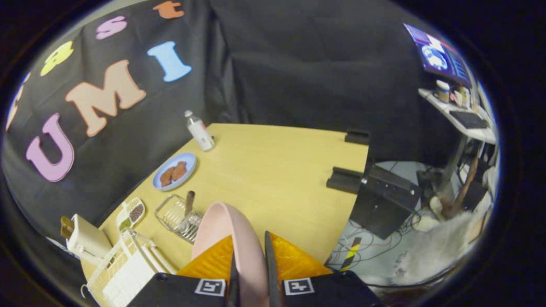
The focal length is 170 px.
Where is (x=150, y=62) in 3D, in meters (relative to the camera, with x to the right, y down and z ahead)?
(-0.635, -0.605, 0.616)

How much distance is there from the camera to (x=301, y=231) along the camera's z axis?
0.982 feet

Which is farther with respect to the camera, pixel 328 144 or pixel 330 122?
pixel 330 122

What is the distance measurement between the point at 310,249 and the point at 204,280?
26.3 centimetres

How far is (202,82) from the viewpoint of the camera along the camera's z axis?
910 millimetres

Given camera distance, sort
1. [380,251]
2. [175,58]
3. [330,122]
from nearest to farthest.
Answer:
[380,251]
[175,58]
[330,122]

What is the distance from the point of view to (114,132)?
55.2cm

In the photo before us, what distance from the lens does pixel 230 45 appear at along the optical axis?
935 millimetres

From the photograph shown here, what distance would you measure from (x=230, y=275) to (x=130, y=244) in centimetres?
46.4

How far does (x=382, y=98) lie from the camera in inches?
30.76

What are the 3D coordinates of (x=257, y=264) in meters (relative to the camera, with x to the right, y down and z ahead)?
(-0.007, 0.074, 0.079)

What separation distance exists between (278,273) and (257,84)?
1199mm

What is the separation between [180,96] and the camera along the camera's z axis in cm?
82.6

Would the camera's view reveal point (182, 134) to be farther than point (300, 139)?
Yes

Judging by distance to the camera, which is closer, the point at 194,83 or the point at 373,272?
the point at 373,272

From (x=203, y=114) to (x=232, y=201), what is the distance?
30.32 inches

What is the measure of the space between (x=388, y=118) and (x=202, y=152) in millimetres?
1037

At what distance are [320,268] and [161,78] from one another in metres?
1.053

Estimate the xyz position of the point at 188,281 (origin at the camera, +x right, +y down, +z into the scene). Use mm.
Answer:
(-38, 69, 50)

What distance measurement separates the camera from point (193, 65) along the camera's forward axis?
2.733 ft

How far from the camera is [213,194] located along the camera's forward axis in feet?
1.470

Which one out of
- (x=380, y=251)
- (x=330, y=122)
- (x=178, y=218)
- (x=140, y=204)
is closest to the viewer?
(x=178, y=218)

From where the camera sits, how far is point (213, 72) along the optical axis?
3.163ft
